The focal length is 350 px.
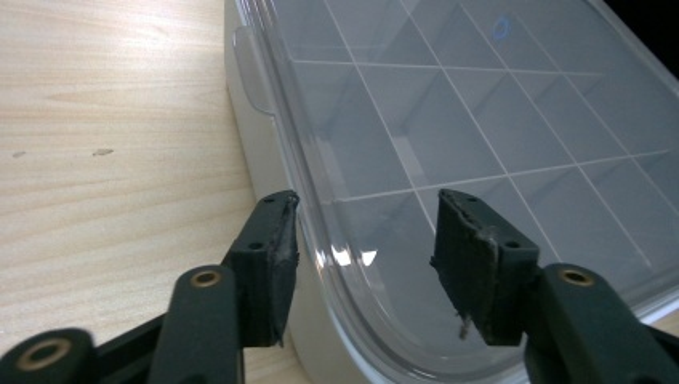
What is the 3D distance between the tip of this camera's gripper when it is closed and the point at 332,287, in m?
0.031

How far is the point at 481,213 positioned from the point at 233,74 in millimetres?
162

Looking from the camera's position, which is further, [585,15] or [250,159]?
[585,15]

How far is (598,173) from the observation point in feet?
0.688

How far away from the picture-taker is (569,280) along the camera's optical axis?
2.55 inches

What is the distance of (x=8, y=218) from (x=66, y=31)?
4.78 inches

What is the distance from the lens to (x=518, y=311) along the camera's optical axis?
0.074 metres

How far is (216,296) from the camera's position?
0.202ft

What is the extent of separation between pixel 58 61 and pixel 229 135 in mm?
100

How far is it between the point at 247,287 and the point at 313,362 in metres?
0.066

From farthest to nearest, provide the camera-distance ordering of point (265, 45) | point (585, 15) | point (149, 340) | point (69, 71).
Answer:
point (585, 15)
point (69, 71)
point (265, 45)
point (149, 340)

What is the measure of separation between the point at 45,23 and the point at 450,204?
0.250m

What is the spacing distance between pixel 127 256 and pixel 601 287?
171mm

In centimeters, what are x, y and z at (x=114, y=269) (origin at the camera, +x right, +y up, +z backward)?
(-9.9, -3.4, -15.2)

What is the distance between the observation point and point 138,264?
156mm

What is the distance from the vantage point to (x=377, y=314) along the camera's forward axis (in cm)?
9.0

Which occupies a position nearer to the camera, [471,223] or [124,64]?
[471,223]

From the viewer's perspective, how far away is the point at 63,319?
0.450 feet

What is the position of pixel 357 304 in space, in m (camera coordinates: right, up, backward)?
(0.005, -0.029, -0.090)

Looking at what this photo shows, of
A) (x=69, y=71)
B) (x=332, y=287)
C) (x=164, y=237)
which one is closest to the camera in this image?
(x=332, y=287)

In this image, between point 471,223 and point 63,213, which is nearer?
point 471,223

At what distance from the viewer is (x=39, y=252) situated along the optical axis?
145mm

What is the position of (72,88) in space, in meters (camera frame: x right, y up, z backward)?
(-0.144, 0.056, -0.186)

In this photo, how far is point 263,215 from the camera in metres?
0.089

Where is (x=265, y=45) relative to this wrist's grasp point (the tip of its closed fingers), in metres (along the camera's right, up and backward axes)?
(-0.040, 0.068, -0.029)

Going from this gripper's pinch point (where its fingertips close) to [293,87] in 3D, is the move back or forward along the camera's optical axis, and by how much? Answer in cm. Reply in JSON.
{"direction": "forward", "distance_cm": 2.1}

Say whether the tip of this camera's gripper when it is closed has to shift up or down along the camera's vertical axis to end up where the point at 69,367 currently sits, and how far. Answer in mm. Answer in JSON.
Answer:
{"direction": "down", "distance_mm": 17}
